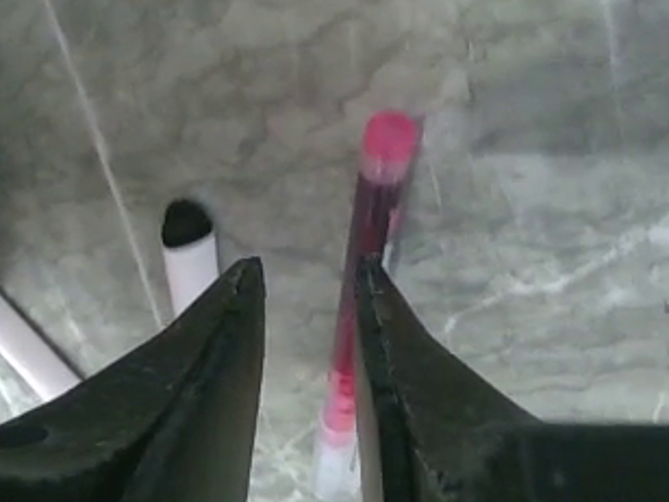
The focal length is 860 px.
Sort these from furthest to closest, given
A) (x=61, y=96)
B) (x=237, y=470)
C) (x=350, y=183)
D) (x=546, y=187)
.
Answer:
(x=61, y=96) → (x=350, y=183) → (x=546, y=187) → (x=237, y=470)

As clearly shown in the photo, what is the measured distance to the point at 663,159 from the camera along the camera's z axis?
0.143 meters

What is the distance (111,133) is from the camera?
0.209 m

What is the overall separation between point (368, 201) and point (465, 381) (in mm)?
87

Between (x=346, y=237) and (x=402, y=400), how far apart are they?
107mm

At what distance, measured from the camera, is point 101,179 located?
22.4cm

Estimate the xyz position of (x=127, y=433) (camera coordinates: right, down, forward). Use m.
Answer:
(-0.018, 0.016, 0.078)

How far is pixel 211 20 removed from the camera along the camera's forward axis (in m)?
0.169

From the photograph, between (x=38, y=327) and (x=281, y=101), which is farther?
(x=38, y=327)

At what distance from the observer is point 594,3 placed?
130mm

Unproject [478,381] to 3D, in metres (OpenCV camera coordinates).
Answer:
(0.016, 0.014, 0.094)

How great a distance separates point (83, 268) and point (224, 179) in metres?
0.080

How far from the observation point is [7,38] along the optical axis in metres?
0.203

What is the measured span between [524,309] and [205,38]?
0.287 feet

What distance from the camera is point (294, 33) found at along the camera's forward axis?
16.1cm

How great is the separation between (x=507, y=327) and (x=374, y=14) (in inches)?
3.02

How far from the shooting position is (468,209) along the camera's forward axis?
0.559 feet

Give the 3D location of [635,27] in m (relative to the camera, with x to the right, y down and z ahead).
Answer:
(0.046, -0.035, 0.129)

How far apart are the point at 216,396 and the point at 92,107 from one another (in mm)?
118

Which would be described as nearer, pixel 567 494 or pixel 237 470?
pixel 567 494

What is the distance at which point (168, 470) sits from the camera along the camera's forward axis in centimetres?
8.1

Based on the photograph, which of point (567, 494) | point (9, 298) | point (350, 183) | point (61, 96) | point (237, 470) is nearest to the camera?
point (567, 494)

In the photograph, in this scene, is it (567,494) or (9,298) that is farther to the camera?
(9,298)
